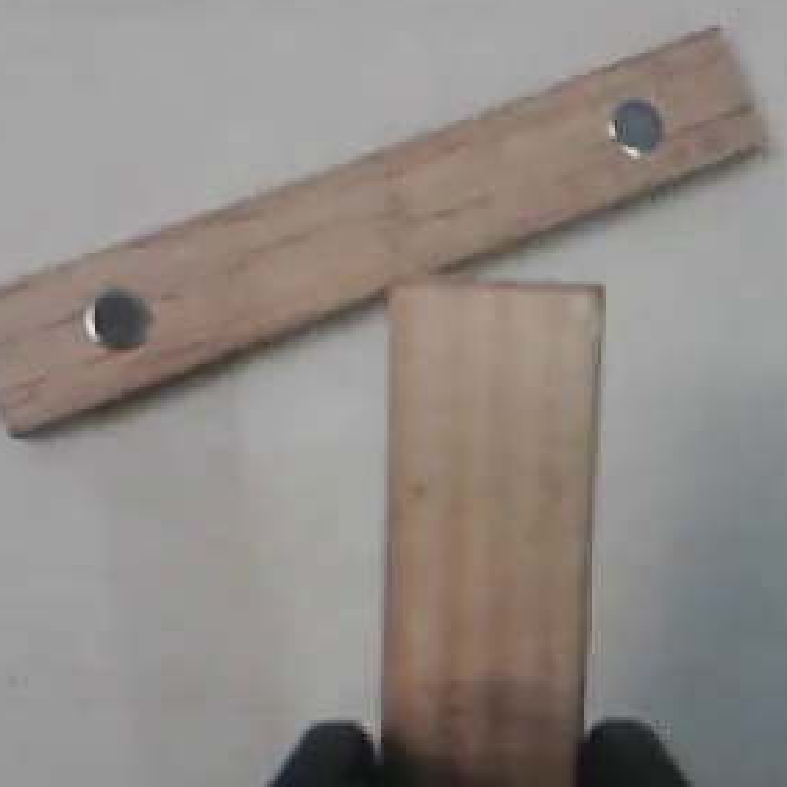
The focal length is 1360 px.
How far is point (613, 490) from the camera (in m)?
0.201
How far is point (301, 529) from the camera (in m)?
0.190
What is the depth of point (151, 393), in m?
0.187
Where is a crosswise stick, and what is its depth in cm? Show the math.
Pixel: (493, 360)
Opposite edges: (385, 733), (579, 738)
Apparent size = √((579 - 385)² + (738 - 733)²) = 194 px
Real size ≈ 1.5 cm
Depth = focal length · real size / apparent size = 1360 · 1.5 / 194 = 10.5 cm
